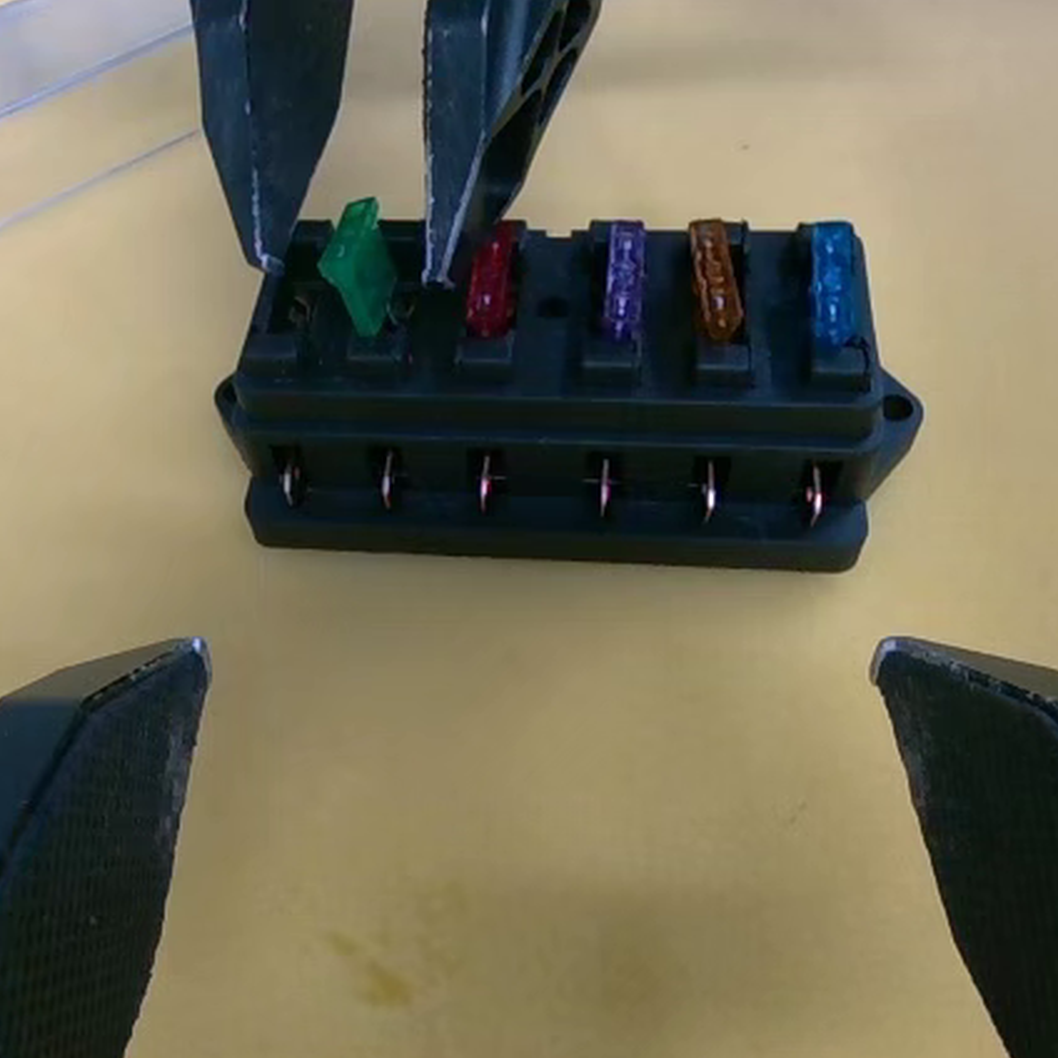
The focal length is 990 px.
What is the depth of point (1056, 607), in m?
0.142
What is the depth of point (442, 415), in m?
0.140
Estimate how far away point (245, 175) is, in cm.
13.4
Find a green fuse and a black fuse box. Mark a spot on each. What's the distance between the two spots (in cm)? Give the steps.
Green fuse: at (355, 260), depth ≈ 13.5 cm
Black fuse box: at (547, 440), depth ≈ 14.0 cm
Gap across the image ≈ 3.6 cm
Depth gap = 14.0 - 13.5 = 0.5 cm
Total distance = sqrt(gap across the image^2 + depth gap^2) = sqrt(3.6^2 + 0.5^2) = 3.6 cm
